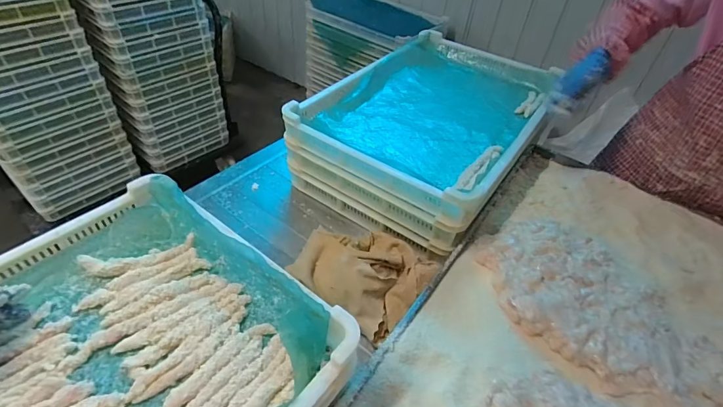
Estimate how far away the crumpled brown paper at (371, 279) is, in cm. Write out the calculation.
Endpoints: (311, 232), (409, 307)
Real span ≈ 20.2 cm
Span in the image = √((409 - 311)² + (307 - 232)²) = 123 px
Focal length ≈ 390 px
Distance from the camera = focal length · real span / span in the image = 390 · 20.2 / 123 = 64.0 cm
